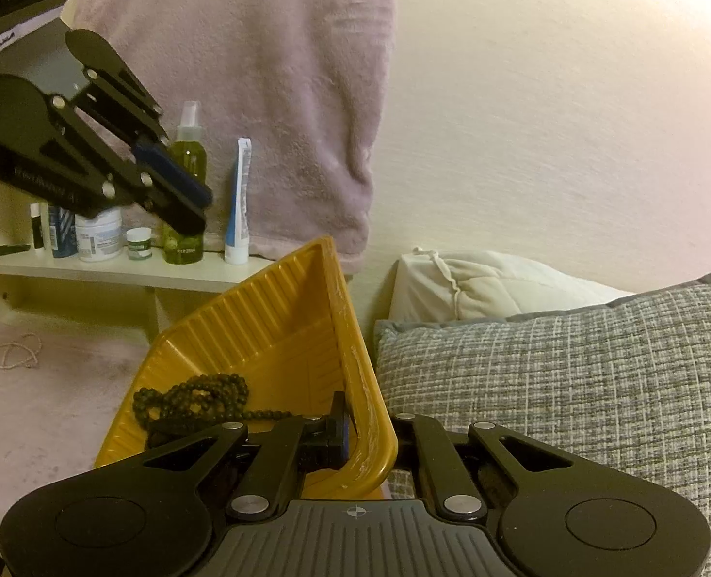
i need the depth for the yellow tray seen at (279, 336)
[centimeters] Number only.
33.1
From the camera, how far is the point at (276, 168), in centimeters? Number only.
37.4
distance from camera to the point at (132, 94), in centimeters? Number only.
15.9
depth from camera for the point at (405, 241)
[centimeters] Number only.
46.2
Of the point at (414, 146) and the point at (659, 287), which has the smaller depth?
point at (414, 146)
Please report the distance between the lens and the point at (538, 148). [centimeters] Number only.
41.7
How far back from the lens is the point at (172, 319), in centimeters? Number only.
37.9
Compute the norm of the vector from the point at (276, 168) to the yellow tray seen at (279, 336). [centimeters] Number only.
18.2
